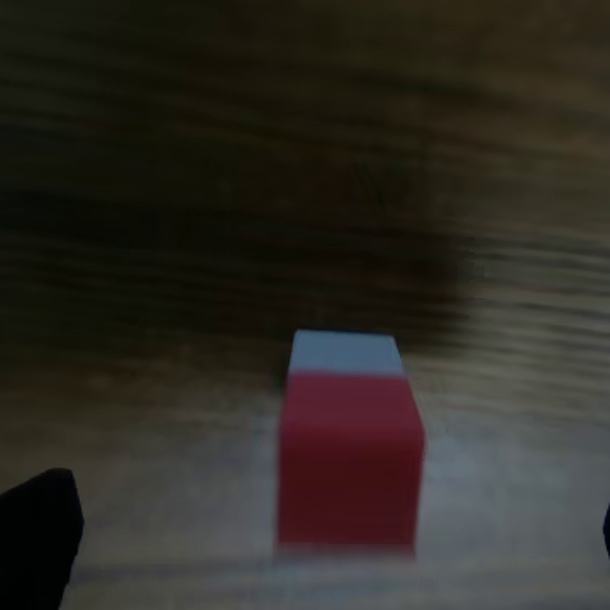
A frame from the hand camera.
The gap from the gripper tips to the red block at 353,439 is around 0.6 inches.
